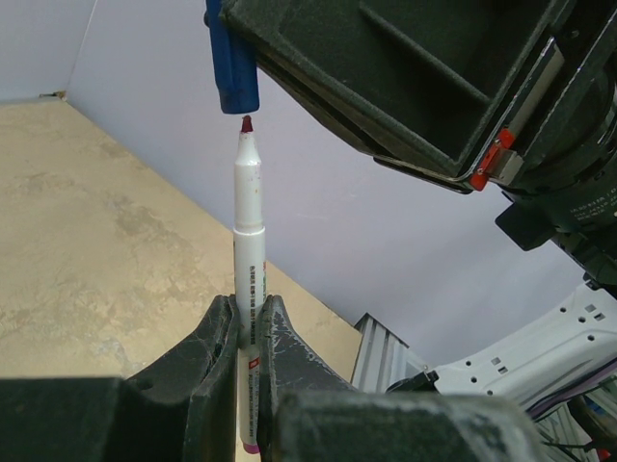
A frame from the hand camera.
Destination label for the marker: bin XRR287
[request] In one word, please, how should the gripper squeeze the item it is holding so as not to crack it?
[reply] Gently
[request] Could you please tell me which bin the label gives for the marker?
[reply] Bin XRR287
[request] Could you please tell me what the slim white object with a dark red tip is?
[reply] A marker pen
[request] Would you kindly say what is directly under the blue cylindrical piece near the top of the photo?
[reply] The pen's tip
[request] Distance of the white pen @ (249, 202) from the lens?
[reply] I'd say 11.8 cm.
